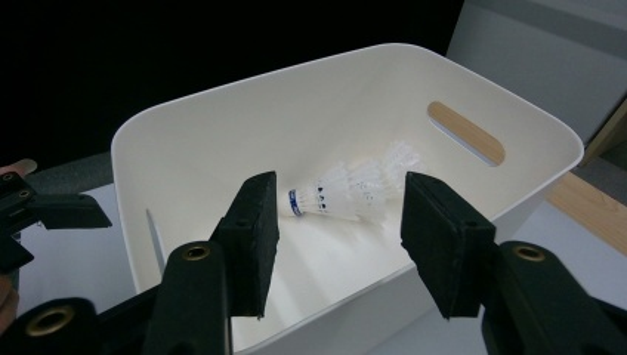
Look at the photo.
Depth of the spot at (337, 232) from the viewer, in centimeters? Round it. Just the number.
32
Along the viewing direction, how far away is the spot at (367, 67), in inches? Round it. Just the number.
11
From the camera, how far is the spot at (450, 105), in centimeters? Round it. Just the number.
28
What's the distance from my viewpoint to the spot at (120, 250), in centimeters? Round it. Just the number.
31
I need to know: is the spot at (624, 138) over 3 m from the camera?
No
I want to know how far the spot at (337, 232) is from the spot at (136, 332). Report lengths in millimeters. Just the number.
261
